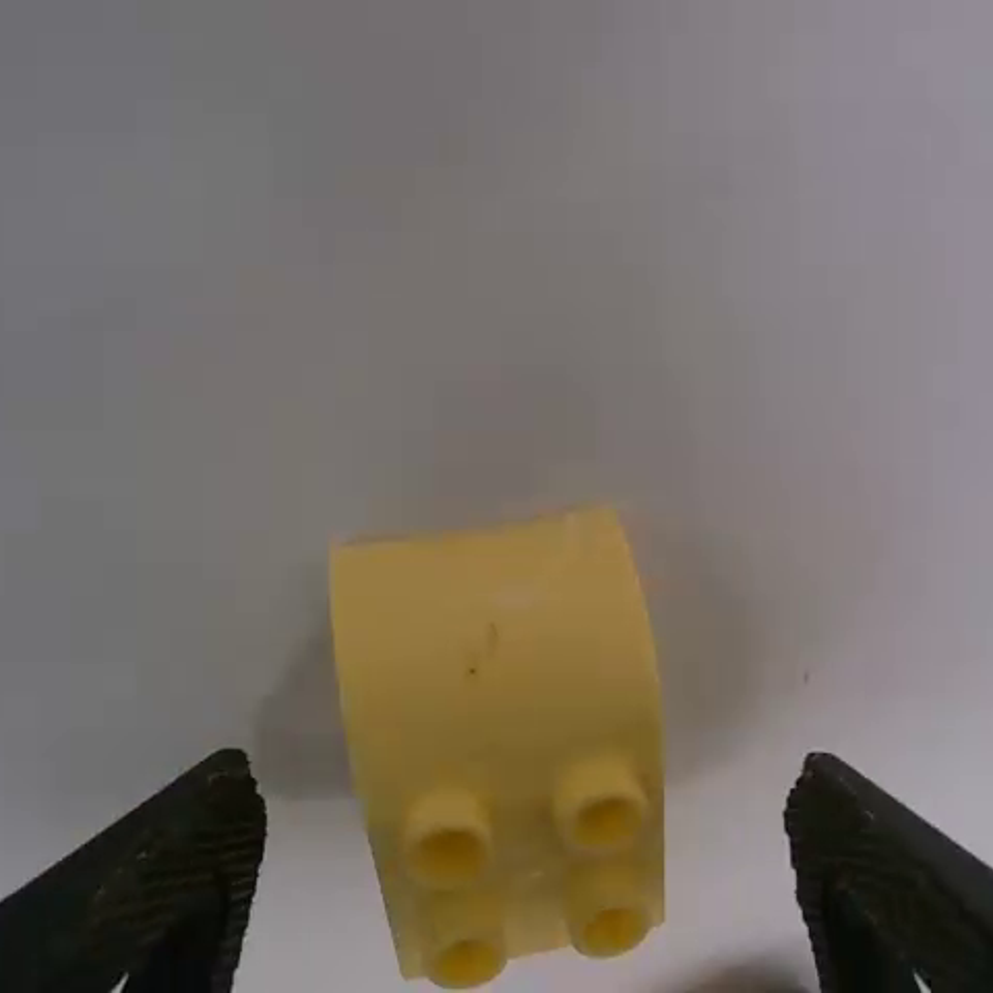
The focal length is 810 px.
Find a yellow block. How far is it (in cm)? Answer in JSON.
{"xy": [497, 663], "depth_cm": 7.8}
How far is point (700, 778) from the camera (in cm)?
11.5
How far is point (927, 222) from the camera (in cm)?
8.5
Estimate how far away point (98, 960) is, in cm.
6.1
